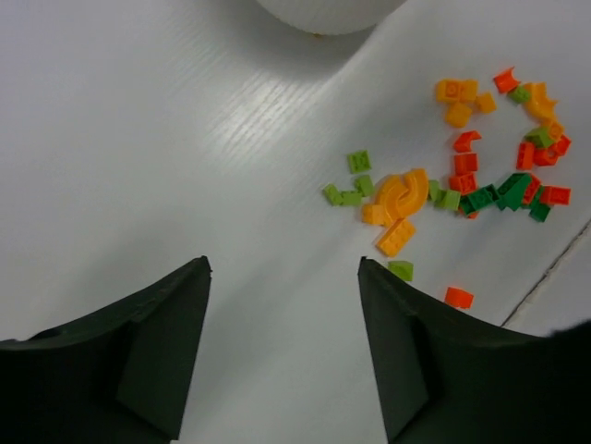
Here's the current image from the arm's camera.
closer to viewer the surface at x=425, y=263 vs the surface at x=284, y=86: surface at x=284, y=86
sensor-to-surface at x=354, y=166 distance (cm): 29
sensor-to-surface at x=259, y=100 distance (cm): 27
